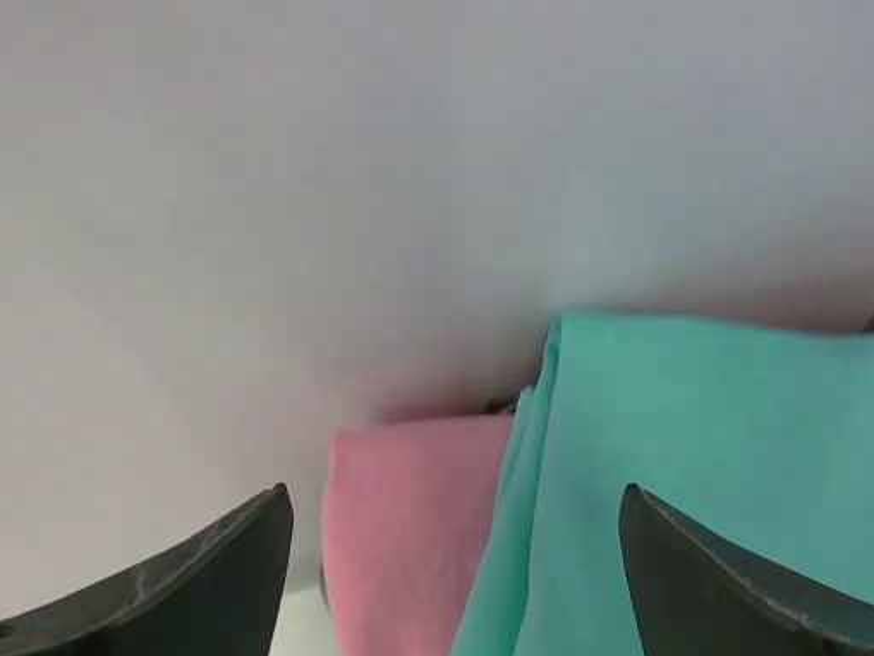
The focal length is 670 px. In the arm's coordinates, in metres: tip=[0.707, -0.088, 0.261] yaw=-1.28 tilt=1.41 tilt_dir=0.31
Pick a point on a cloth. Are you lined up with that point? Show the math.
Cloth: at (852, 459)
Spot straight below the gripper: (475, 590)
Offset right in the picture ≈ 0.121 m
Offset up in the picture ≈ 0.038 m
Picture right, in the arm's axes = (cos(yaw), sin(yaw)) = (cos(-1.28), sin(-1.28)) = (0.287, -0.958)
Picture up, in the arm's axes = (-sin(yaw), cos(yaw)) = (0.958, 0.287)
Move = offset right × picture right + offset up × picture up = 0.121 × (0.287, -0.958) + 0.038 × (0.958, 0.287) = (0.071, -0.105) m
Target = tip + move = (0.707, -0.088) + (0.071, -0.105) = (0.778, -0.193) m
Length of the move = √(0.071² + (-0.105)²) = 0.127 m
Lined up (within 0.02 m)? 0.127 ≥ 0.02, so no
